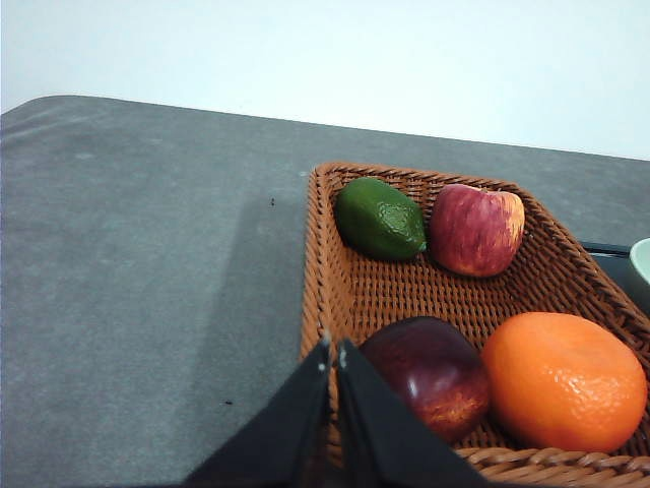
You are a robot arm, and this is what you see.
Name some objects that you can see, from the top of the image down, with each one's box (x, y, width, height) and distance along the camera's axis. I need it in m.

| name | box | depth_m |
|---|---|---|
| brown wicker basket | [301, 162, 349, 325] | 0.335 |
| green avocado | [334, 177, 92, 83] | 0.354 |
| red apple | [429, 184, 96, 93] | 0.339 |
| orange fruit | [481, 312, 167, 140] | 0.212 |
| red apple | [360, 316, 130, 127] | 0.207 |

